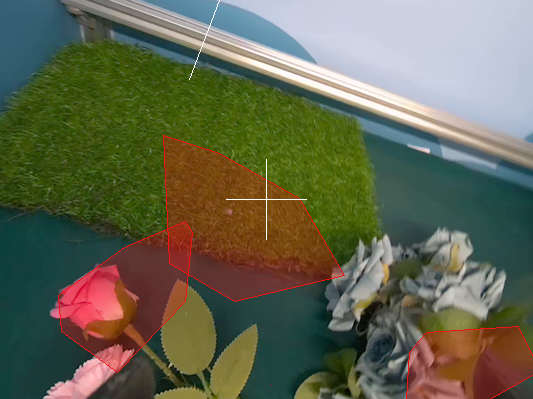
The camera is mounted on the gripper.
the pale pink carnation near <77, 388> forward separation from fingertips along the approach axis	7.1 cm
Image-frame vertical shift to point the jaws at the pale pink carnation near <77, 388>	Down
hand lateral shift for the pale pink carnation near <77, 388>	15.9 cm to the left
